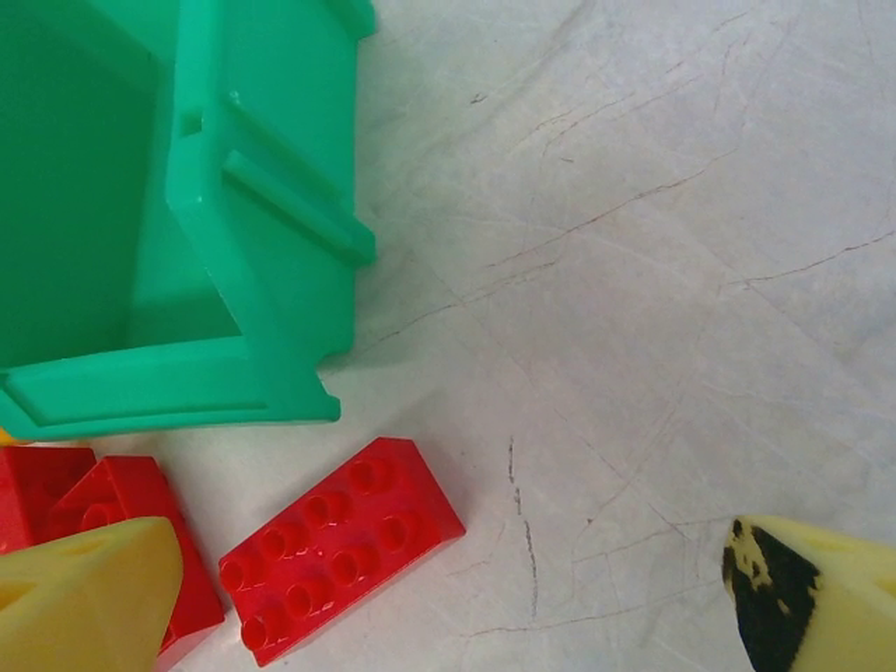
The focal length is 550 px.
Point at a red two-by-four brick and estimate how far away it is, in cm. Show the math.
Position in the image: (340, 546)
Endpoints: (236, 609), (433, 476)
Size in pixels = √((433 - 236)² + (609 - 476)²) = 238 px
Physical size ≈ 6.6 cm
Distance = focal length · physical size / size in pixels = 550 · 6.6 / 238 = 15.3 cm
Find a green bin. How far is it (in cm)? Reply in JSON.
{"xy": [266, 210], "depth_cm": 13.4}
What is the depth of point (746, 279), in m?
0.138
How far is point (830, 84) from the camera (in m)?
0.140
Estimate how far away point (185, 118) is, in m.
0.117
